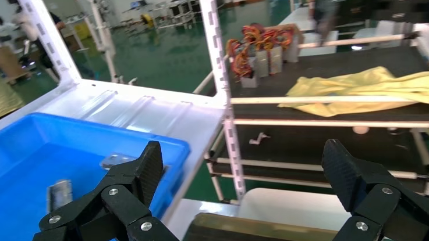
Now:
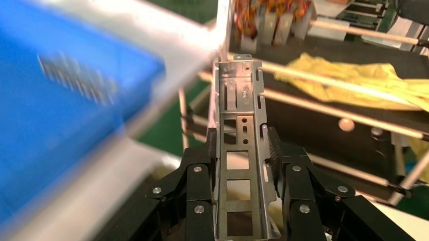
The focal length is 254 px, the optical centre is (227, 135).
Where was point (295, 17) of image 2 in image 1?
[284, 47]
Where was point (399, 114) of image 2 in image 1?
[402, 111]
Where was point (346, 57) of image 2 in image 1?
[340, 68]
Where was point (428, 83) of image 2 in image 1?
[420, 77]
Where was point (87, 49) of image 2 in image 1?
[131, 145]
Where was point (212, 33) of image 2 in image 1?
[215, 98]
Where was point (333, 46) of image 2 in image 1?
[326, 61]
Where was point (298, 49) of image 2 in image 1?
[294, 72]
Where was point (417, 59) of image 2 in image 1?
[407, 52]
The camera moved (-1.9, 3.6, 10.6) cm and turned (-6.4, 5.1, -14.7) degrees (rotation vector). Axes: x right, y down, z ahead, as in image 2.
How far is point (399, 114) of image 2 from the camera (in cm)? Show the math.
Same point in image 1: (402, 111)
Lens distortion: small
Corrected for the turn = (402, 111) rotated by (6.4, -5.1, 14.7) degrees = (376, 125)
Parallax in x = 376 - 399 = -23 px
Pixels from centre = 376 - 227 = 149 px
Depth = (focal length · move right - pixels from centre · move ahead) / parallax = (254 · (-1.9) - 149 · 10.6) / (-23) = (-482.6 - 1579.4) / (-23) = -2062 / (-23) = 89.7 cm
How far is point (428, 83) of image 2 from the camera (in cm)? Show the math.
Same point in image 1: (420, 77)
Lens distortion: small
Corrected for the turn = (420, 77) rotated by (6.4, -5.1, 14.7) degrees = (401, 98)
Parallax in x = 401 - 428 = -27 px
Pixels from centre = 401 - 227 = 174 px
Depth = (focal length · move right - pixels from centre · move ahead) / parallax = (254 · (-1.9) - 174 · 10.6) / (-27) = (-482.6 - 1844.4) / (-27) = -2327 / (-27) = 86.2 cm
